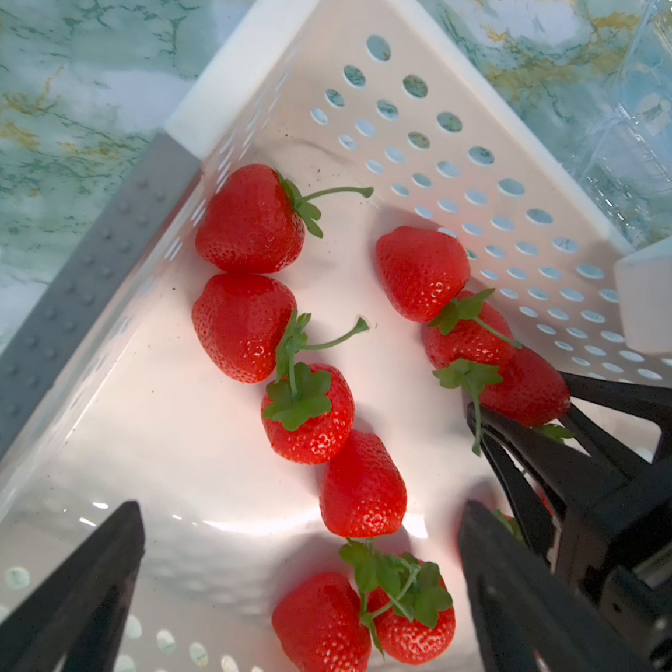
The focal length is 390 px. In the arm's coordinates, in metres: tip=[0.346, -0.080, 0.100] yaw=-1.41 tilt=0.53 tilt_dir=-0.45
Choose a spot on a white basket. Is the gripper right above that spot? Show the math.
White basket: at (235, 108)
Going straight down, the gripper lands at: (231, 410)
Error right in the image: about -0.012 m
Error up in the image: about 0.092 m
Image right, in the arm's axes = (cos(yaw), sin(yaw)) = (cos(-1.41), sin(-1.41)) = (0.160, -0.987)
Image up, in the arm's axes = (-sin(yaw), cos(yaw)) = (0.987, 0.160)
Move = error right * image right + error up * image up = -0.012 * (0.160, -0.987) + 0.092 * (0.987, 0.160) = (0.089, 0.027) m
New position = tip + move = (0.346, -0.080) + (0.089, 0.027) = (0.435, -0.053) m
Length of the move = sqrt(0.089^2 + 0.027^2) = 0.093 m
Lined up (within 0.02 m)? 0.093 >= 0.02, so no
